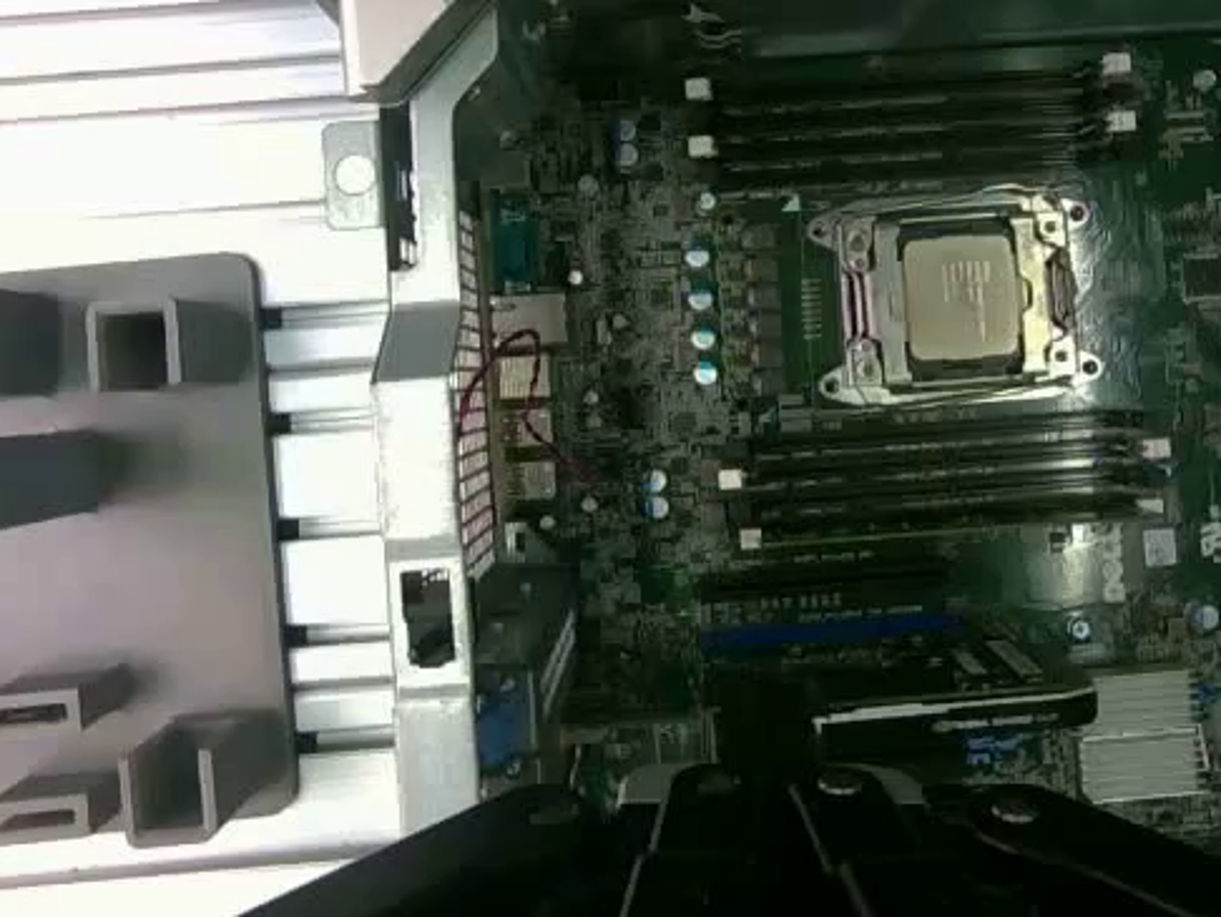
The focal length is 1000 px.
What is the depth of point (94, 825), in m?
0.338
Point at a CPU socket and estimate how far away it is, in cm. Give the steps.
Location: (955, 285)
Edge pixels: (843, 305), (1074, 287)
Apparent span = √((1074 - 843)² + (305 - 287)²) = 232 px
Real span ≈ 8.3 cm
Distance = focal length × real span / apparent span = 1000 × 8.3 / 232 = 35.8 cm
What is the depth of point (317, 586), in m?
0.370
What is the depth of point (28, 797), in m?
0.337
